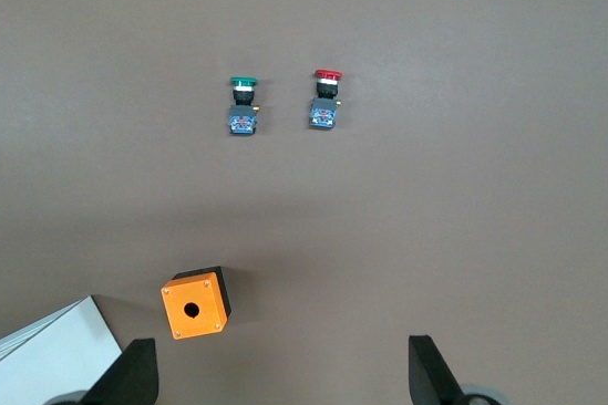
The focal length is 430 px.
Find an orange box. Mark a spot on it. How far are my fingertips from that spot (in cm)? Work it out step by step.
Where the fingertips would meet: pixel (283, 344), depth ≈ 16.4 cm
Orange box: pixel (194, 297), depth ≈ 59.5 cm
Ahead = object depth - fingertip depth = 59.5 - 16.4 = 43.1 cm
Right of the fingertips ≈ -15.2 cm
Down from the fingertips ≈ 9.1 cm
Total distance = √(ahead² + right² + down²) = √(43.1² + (-15.2)² + 9.1²) = 46.6 cm
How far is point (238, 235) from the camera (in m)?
0.645
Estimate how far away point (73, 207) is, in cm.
64.4
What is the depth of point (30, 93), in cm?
62.2
